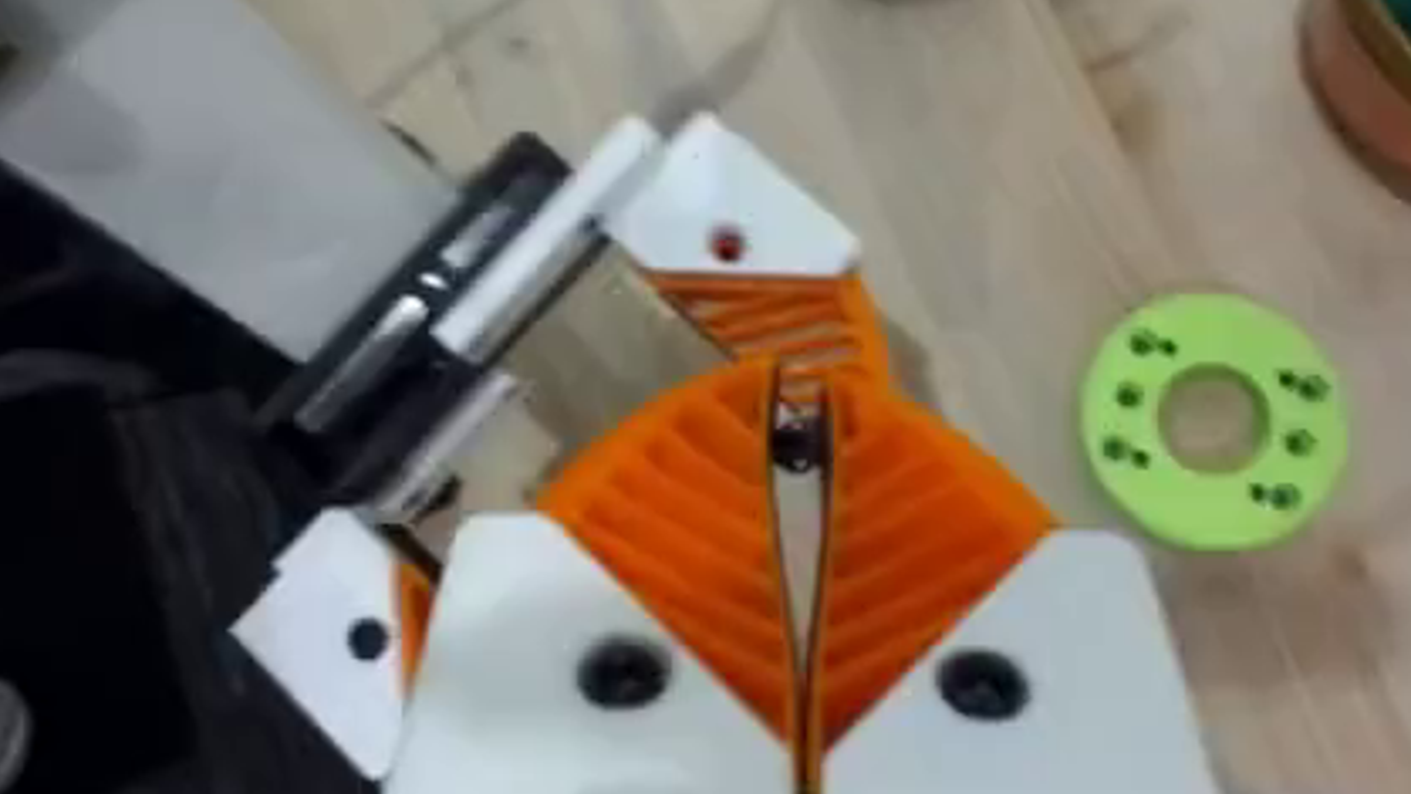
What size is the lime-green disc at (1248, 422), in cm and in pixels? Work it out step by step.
Physical size ≈ 8.7 cm
Edges: (1081, 422), (1348, 422)
Size in pixels = 1348 - 1081 = 267 px
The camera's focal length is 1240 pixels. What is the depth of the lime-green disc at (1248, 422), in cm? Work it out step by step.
Depth = focal length × physical size / size in pixels = 1240 × 8.7 / 267 = 40.4 cm
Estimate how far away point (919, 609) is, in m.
0.130
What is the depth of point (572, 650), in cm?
11.8
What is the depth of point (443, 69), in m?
0.498
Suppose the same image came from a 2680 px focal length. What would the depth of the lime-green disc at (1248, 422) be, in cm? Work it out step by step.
Depth = focal length × physical size / size in pixels = 2680 × 8.7 / 267 = 87.3 cm
